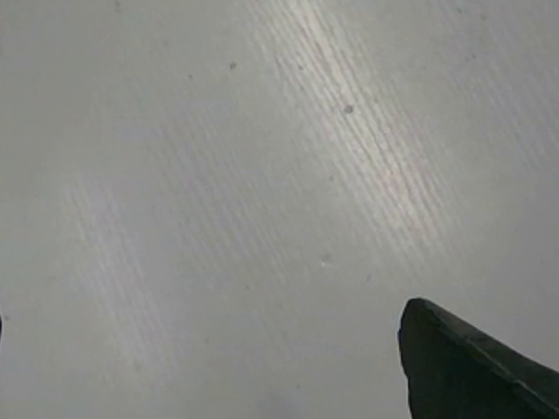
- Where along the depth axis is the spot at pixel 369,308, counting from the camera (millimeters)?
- 317 mm.
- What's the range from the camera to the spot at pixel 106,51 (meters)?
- 0.372 m.
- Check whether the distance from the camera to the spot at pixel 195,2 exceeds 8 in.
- Yep.
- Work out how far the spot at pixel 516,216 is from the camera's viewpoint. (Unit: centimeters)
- 30.7 cm.
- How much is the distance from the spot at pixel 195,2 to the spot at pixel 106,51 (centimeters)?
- 5.4 cm.
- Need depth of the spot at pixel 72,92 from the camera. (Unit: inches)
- 14.7 in.
